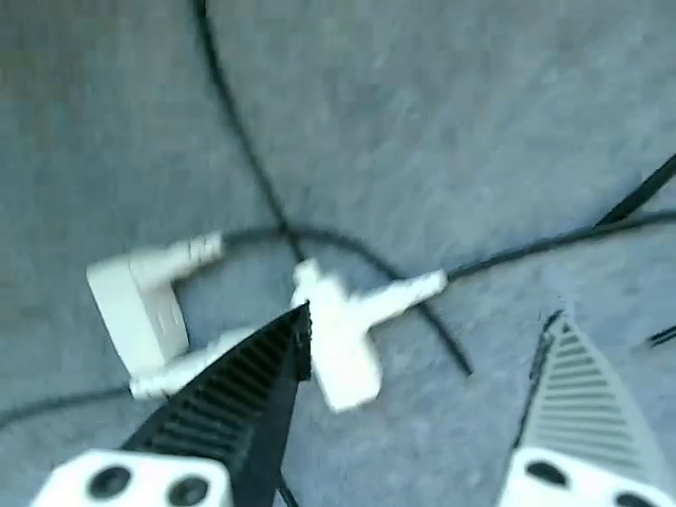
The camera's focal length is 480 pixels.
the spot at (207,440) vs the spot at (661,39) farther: The spot at (661,39)
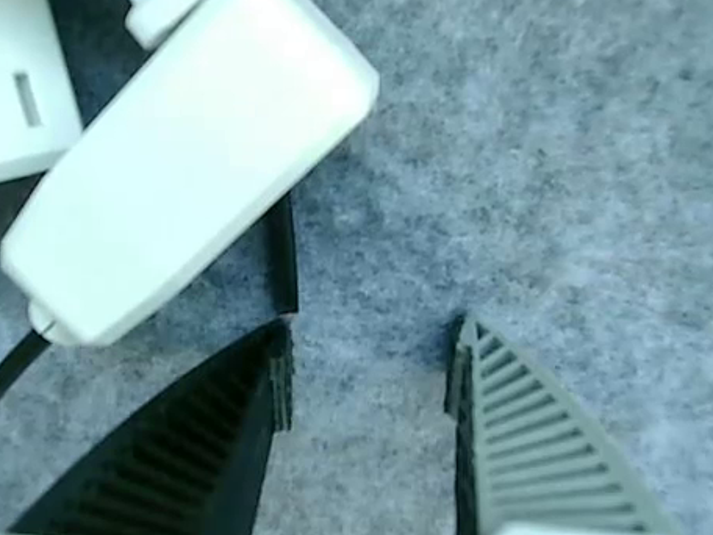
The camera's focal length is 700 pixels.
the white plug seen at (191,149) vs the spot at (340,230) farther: The spot at (340,230)
